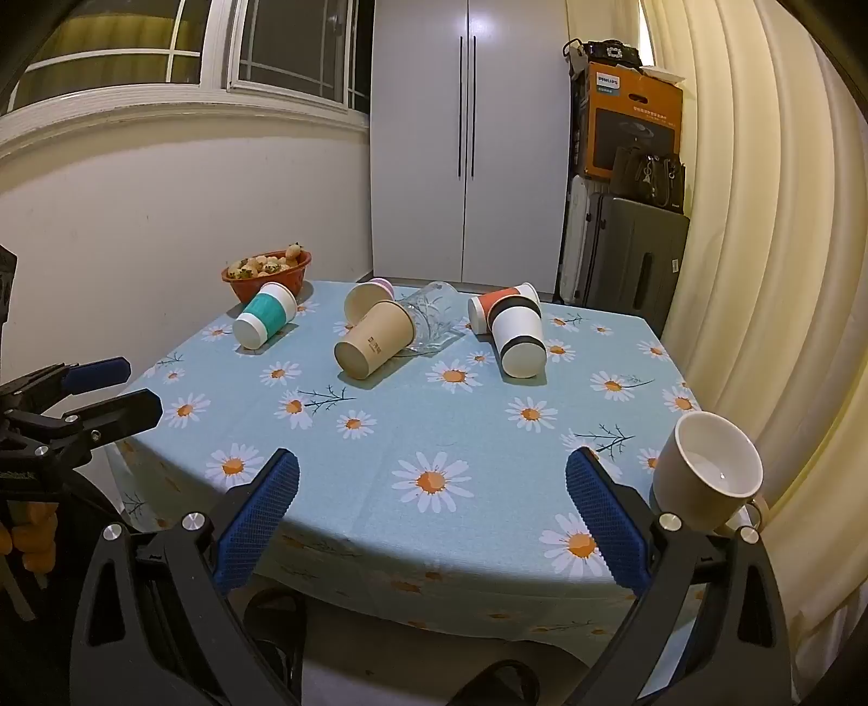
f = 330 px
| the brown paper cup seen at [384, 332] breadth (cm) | 5.5 |
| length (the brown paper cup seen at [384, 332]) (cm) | 10.1 |
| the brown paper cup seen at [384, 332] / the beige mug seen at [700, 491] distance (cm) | 35.3 |
